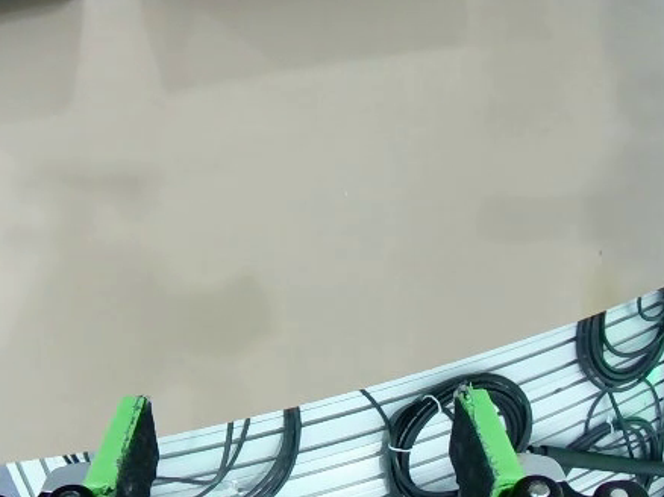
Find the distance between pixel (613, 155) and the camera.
41.2 centimetres.
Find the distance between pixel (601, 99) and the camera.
40.2 centimetres.
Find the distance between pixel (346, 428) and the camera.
54.8 centimetres.
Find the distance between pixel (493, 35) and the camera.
37.3 centimetres.
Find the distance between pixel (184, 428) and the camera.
36.2 centimetres.
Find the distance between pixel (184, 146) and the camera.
33.5 centimetres.
